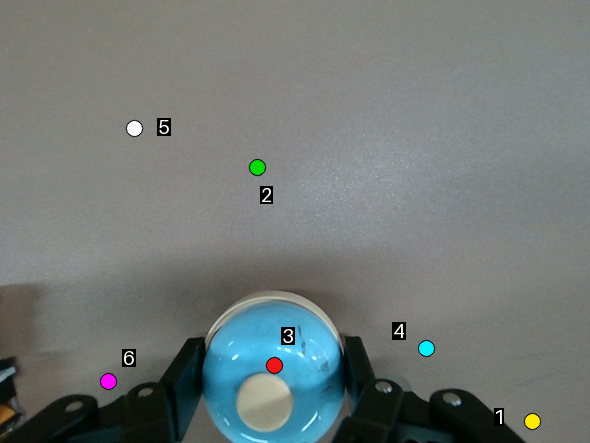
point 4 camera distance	16.5 centimeters
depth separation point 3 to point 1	2.8 centimeters
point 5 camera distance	17.2 centimeters
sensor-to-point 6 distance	16.8 centimeters
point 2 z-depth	17.0 centimeters
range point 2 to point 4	11.6 centimeters
